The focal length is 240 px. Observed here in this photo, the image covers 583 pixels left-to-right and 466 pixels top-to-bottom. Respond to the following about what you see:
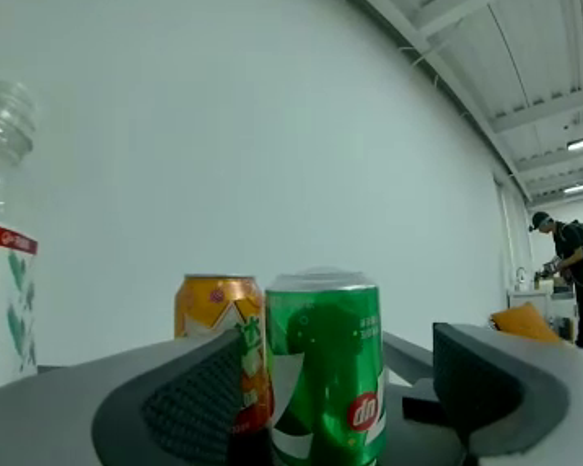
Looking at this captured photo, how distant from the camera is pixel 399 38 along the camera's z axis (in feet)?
4.544

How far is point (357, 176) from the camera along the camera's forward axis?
0.945m

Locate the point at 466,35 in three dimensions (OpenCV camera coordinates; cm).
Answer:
(132.3, -157.8, 128.6)

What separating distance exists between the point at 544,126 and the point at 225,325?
413.7 cm

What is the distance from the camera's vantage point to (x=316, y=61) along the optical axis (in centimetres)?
90.9

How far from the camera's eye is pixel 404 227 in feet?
3.553

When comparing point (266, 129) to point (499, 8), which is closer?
point (266, 129)

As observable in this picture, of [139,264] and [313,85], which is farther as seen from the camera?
[313,85]

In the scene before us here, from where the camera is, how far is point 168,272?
1.765 ft

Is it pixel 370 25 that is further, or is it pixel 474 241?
pixel 474 241

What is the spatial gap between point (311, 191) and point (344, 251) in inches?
9.31

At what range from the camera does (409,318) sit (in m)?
1.001

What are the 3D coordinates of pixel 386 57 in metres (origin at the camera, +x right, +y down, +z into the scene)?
(0.584, -1.150, 1.305)

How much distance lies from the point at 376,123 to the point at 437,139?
0.793m

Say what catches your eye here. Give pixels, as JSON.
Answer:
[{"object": "green can", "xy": [324, 373]}]

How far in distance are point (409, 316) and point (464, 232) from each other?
3.335 ft

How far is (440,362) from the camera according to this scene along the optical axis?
0.073 m

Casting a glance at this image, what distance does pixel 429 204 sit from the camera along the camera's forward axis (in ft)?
4.177
